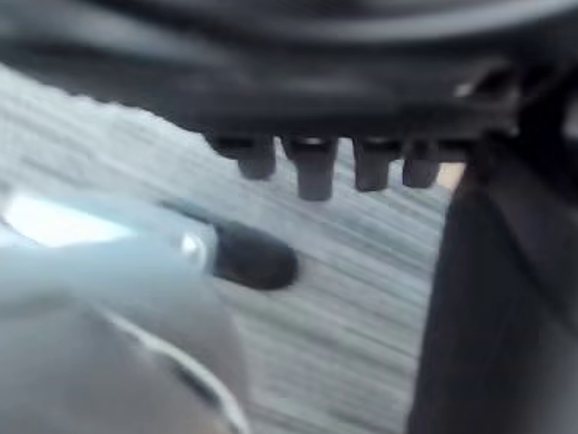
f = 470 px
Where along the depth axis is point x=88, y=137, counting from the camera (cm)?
55.2 centimeters

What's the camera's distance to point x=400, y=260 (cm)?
59.4 centimeters

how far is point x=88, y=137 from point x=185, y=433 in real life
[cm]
46.1 centimeters

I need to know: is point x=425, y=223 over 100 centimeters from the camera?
no

